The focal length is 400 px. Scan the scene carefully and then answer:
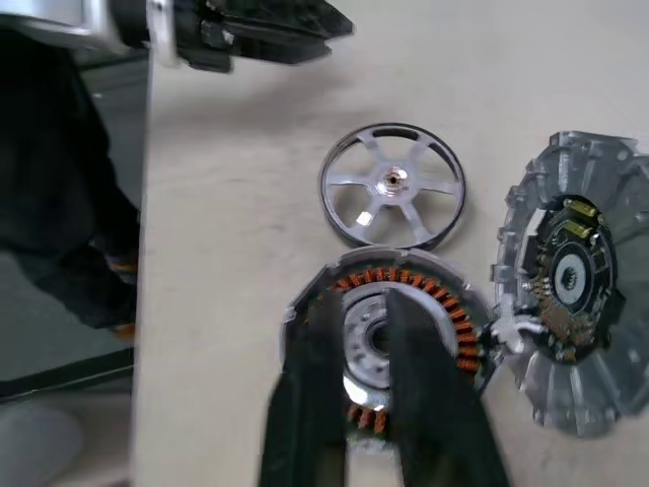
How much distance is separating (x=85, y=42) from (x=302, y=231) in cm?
17.1

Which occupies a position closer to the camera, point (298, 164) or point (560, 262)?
point (560, 262)

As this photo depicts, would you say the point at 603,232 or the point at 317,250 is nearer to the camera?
the point at 603,232

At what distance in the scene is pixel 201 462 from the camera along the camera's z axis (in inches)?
6.40

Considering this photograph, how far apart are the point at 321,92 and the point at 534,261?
22.8cm

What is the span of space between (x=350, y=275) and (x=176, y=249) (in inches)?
4.34

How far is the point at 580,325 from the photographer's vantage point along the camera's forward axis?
0.119 metres

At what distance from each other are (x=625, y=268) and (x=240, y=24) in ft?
0.748

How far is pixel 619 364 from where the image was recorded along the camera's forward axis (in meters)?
0.098

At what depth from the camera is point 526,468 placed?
6.16 inches

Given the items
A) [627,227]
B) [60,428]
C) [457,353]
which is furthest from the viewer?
[60,428]

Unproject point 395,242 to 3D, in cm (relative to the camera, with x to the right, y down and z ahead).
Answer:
(4.2, 0.0, 22.4)

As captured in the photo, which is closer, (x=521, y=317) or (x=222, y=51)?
(x=521, y=317)

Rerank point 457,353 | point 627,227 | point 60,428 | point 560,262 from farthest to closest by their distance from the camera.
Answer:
1. point 60,428
2. point 457,353
3. point 560,262
4. point 627,227

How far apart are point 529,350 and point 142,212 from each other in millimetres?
232

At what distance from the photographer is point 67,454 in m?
0.304

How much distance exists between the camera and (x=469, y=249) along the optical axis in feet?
0.711

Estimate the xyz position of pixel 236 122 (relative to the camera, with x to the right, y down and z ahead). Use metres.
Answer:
(-0.064, -0.093, 0.307)

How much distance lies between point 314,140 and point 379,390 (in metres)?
0.183

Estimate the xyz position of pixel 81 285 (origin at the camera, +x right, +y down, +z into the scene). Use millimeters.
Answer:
(-499, 88, 830)

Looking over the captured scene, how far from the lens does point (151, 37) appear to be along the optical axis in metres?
0.235

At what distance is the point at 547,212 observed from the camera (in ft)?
0.471

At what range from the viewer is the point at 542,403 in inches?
5.07
